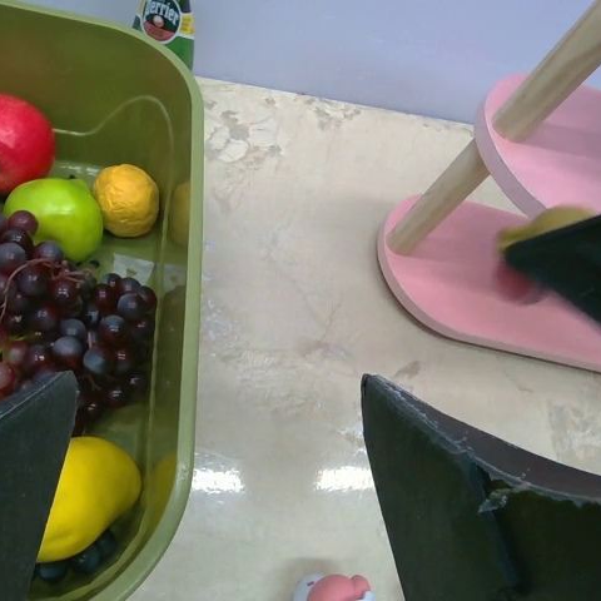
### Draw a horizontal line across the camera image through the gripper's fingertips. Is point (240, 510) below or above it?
below

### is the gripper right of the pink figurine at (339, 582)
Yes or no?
no

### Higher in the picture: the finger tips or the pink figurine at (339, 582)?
the finger tips

